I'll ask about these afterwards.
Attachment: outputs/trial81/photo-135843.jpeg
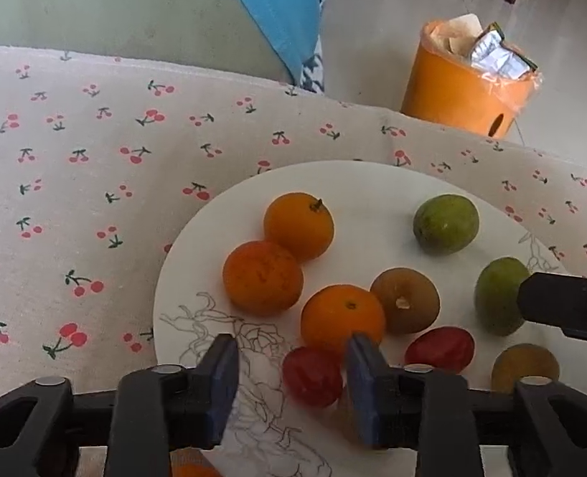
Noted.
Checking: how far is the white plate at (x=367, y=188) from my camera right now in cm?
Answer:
about 28.2 cm
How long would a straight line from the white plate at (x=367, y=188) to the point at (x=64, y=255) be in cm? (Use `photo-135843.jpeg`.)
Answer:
about 15.6 cm
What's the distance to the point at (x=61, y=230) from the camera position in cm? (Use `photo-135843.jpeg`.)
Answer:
about 23.2 cm
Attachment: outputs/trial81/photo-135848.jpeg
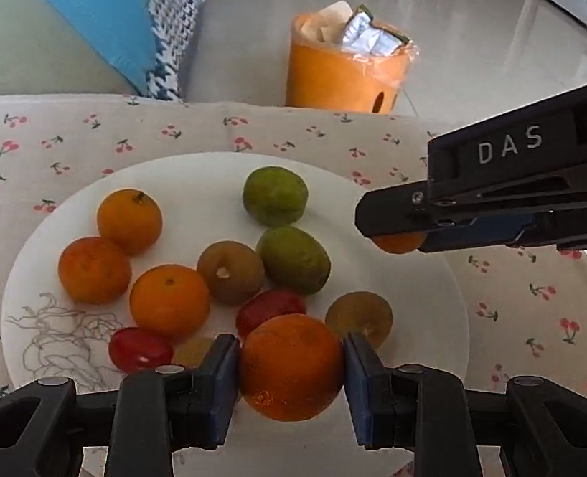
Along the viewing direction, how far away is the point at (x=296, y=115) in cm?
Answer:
about 37.8 cm
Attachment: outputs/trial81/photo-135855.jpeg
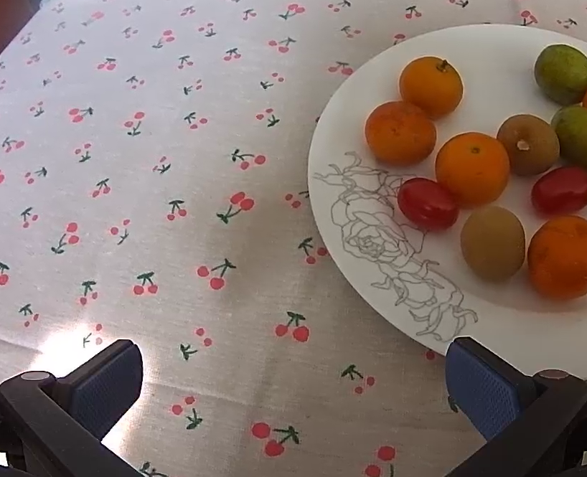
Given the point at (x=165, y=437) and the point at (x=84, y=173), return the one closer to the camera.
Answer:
the point at (x=165, y=437)
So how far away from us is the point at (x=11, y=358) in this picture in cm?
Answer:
about 21.8 cm
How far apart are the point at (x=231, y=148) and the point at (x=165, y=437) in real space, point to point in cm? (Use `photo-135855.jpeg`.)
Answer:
about 14.6 cm
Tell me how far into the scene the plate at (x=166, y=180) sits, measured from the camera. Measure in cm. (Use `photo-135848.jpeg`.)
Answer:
about 28.6 cm
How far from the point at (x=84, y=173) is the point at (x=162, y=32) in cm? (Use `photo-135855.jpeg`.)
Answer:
about 12.3 cm
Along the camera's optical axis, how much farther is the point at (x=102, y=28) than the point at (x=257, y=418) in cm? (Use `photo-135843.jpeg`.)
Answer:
about 13.6 cm
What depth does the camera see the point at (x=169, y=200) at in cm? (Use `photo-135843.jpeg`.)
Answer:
about 26.2 cm
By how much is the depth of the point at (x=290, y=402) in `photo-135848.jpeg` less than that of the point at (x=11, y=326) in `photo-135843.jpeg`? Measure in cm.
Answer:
6.4 cm
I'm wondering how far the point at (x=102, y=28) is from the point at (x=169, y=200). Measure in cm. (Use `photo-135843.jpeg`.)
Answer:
about 14.4 cm
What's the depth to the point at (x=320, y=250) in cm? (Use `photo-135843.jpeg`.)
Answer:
about 23.7 cm
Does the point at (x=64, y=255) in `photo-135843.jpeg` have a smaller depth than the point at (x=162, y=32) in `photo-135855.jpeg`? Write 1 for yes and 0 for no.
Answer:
1
